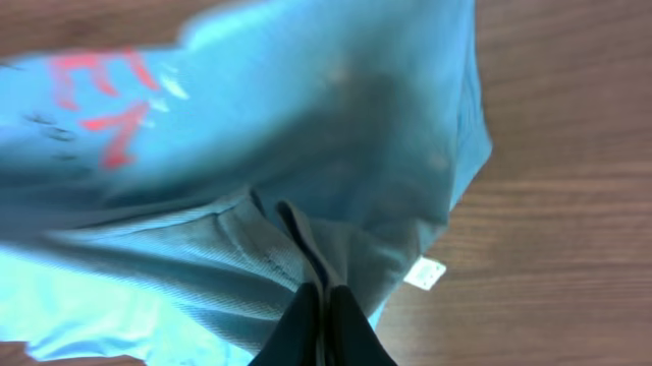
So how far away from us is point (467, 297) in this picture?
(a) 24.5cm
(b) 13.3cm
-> (a)
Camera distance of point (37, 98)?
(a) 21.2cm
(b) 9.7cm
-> (a)
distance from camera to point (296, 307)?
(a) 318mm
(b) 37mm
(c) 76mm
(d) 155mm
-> (c)
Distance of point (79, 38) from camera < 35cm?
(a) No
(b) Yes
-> (b)
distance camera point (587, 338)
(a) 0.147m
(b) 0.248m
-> (b)
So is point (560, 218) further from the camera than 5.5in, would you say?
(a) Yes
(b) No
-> (a)
